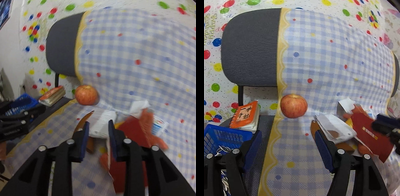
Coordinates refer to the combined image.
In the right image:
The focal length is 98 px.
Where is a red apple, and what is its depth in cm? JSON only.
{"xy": [294, 106], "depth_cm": 27.1}
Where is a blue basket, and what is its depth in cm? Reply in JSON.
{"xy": [213, 151], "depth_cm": 14.4}
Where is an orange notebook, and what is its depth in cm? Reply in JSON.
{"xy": [246, 115], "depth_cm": 24.2}
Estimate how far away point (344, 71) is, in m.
0.254
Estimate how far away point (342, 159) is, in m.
0.060
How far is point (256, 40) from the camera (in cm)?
21.6
